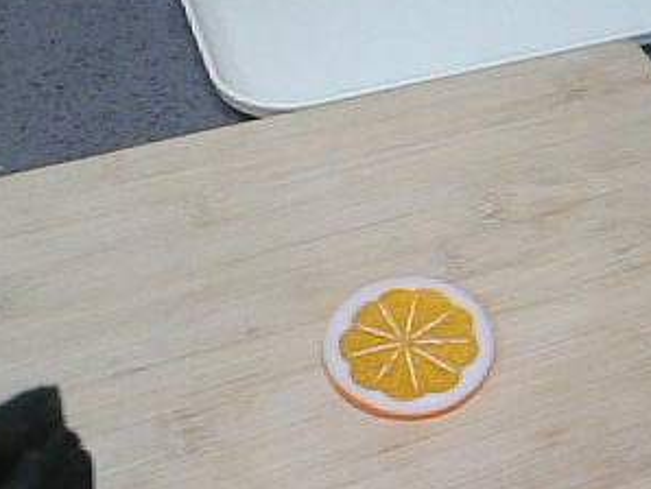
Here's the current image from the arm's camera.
Depth estimate for the point at (420, 177), please.
(A) 16 inches
(B) 56 inches
(C) 37 inches
(D) 25 inches
A
Which one is closer up, the point at (123, 402) or the point at (44, 394)?
(A) the point at (44, 394)
(B) the point at (123, 402)
A
Which is closest to the camera between the point at (237, 407) and the point at (114, 236)?
(A) the point at (237, 407)
(B) the point at (114, 236)
A
What is the depth value of the point at (617, 293)?
(A) 3 inches
(B) 7 inches
(C) 2 inches
(D) 14 inches
D
Say how far the point at (617, 293) is from the point at (44, 394).
(A) 5 inches
(B) 12 inches
B
Check whether the distance from the camera to the point at (171, 302) is below 9 inches.
(A) Yes
(B) No
B
